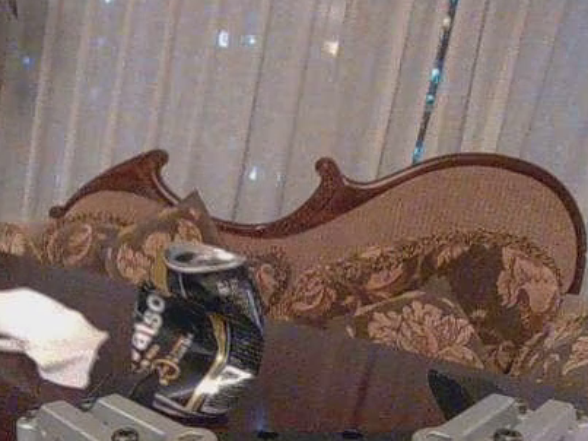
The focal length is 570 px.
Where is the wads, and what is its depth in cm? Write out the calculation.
Pixel: (34, 327)
Opposite edges: (20, 353), (46, 295)
Size in the image = √((46 − 20)² + (353 − 295)²) = 64 px
Real size ≈ 4.7 cm
Depth = focal length × real size ÷ size in the image = 570 × 4.7 ÷ 64 = 41.9 cm
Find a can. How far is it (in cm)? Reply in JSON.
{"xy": [194, 330], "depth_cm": 36.6}
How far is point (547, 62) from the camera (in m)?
2.236
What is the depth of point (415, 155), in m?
2.351
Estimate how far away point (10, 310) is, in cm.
40.8
